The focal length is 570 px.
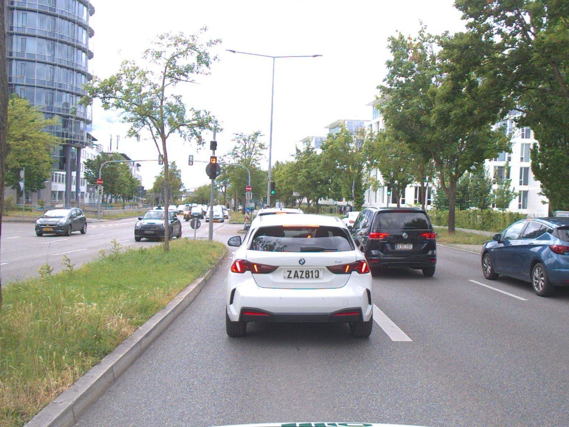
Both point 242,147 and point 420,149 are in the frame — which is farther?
point 242,147

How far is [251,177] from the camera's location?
6496 cm

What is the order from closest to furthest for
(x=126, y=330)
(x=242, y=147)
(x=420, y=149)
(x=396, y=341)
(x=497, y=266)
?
(x=126, y=330), (x=396, y=341), (x=497, y=266), (x=420, y=149), (x=242, y=147)

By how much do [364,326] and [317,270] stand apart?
37.1 inches

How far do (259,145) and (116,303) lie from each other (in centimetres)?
7110

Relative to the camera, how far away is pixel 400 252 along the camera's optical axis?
12.7 metres

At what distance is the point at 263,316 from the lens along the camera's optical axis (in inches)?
253

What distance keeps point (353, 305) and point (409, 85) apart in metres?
26.9

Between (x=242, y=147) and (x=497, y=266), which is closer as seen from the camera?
(x=497, y=266)

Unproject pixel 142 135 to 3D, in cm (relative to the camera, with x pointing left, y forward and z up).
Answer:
(427, 1729, 222)

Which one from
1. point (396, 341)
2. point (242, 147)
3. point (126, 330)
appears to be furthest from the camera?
point (242, 147)

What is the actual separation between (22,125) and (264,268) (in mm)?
52372

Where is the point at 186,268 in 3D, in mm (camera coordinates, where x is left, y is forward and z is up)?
(2099, 12330, -1117)

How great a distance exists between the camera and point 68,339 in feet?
18.4

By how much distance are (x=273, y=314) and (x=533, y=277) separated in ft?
23.4

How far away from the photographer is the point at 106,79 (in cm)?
1609

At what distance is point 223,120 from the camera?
15728 mm

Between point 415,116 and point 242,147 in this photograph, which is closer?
point 415,116

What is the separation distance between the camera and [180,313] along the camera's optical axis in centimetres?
842

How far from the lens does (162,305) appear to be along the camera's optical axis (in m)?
8.20

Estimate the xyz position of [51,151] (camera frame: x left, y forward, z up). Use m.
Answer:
(21.79, 54.05, 5.56)

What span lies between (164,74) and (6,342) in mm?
11618

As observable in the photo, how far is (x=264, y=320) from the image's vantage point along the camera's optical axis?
6414 millimetres
